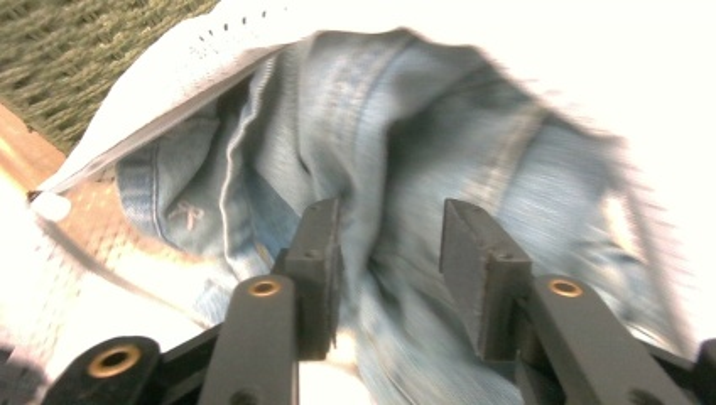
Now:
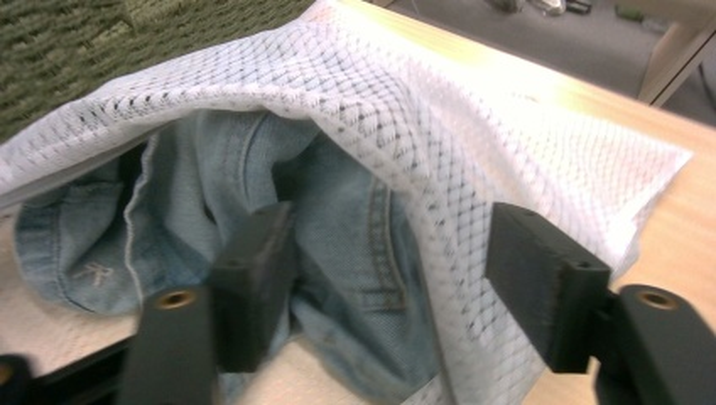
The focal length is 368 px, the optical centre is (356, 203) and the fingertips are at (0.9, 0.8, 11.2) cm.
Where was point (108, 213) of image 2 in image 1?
[203, 152]
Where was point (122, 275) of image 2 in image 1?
[212, 219]
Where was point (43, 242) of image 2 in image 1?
[143, 179]
